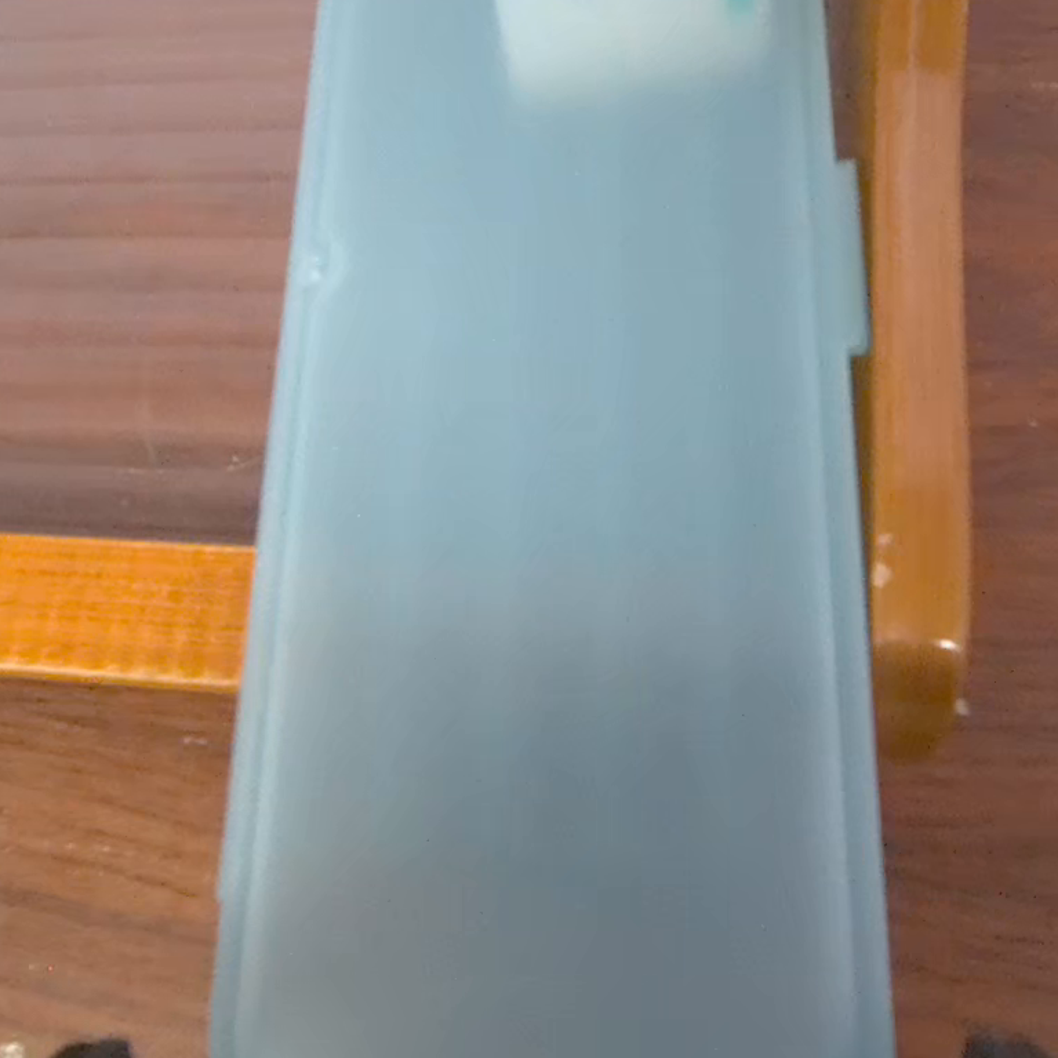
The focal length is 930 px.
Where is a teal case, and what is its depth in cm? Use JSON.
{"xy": [552, 1046], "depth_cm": 9.5}
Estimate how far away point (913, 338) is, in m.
0.112
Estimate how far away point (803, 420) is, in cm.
11.0
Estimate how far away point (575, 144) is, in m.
0.126
